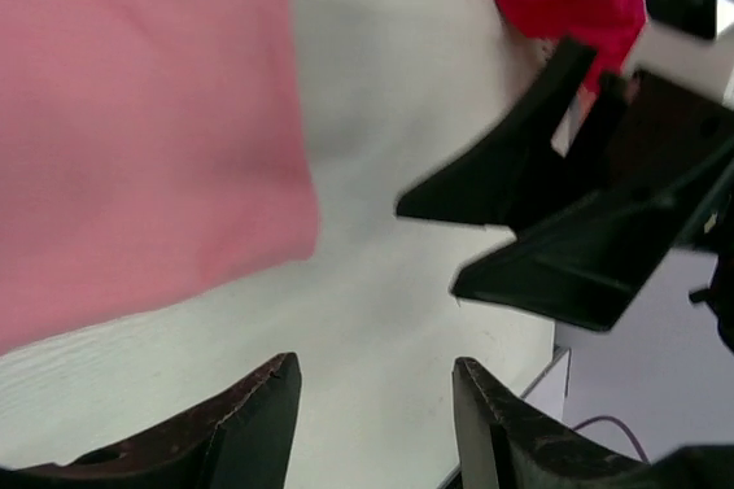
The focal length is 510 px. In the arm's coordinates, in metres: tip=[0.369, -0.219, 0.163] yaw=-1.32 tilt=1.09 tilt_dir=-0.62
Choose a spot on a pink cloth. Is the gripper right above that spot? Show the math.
Pink cloth: pixel (149, 174)
Spot straight below the gripper: (117, 295)
Offset right in the image ≈ 0.022 m
Offset up in the image ≈ 0.053 m
Image right, in the arm's axes = (cos(yaw), sin(yaw)) = (cos(-1.32), sin(-1.32)) = (0.248, -0.969)
Image up, in the arm's axes = (-sin(yaw), cos(yaw)) = (0.969, 0.248)
Move = offset right × image right + offset up × image up = 0.022 × (0.248, -0.969) + 0.053 × (0.969, 0.248) = (0.057, -0.008) m
Goal = tip + move = (0.369, -0.219) + (0.057, -0.008) = (0.426, -0.227) m
Length of the move = √(0.057² + (-0.008)²) = 0.058 m
Lined up (within 0.02 m)? 0.058 ≥ 0.02, so no
